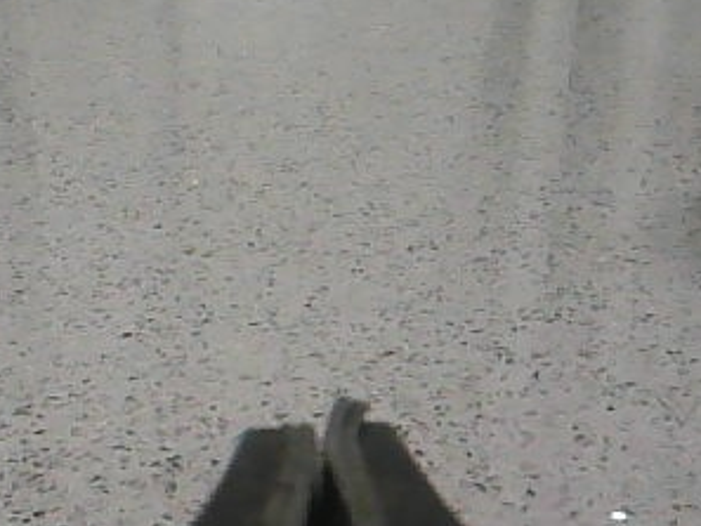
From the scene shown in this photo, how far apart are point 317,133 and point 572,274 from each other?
136 millimetres

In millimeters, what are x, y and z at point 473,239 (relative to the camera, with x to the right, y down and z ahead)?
(36, -7, 343)

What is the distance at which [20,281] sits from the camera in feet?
1.057

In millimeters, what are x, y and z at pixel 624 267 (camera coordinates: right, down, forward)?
(77, 1, 327)

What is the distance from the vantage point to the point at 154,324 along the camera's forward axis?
300mm

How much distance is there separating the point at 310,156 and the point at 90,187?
7.6cm

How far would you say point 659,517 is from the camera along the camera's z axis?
232 millimetres

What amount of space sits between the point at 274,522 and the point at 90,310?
22.6 centimetres

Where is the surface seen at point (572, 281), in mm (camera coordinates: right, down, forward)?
(61, 5, 319)

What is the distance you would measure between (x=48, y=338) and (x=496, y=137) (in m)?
0.190

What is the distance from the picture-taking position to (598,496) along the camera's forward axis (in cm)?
23.7

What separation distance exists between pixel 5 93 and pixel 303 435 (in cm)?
39.7

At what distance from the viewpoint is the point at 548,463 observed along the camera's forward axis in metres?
0.248

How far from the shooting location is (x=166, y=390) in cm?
27.3

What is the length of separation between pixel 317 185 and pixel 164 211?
5.2cm

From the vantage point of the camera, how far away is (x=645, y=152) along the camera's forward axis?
0.404 meters

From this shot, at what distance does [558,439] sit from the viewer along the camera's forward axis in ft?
0.834

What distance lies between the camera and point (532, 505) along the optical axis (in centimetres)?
23.5
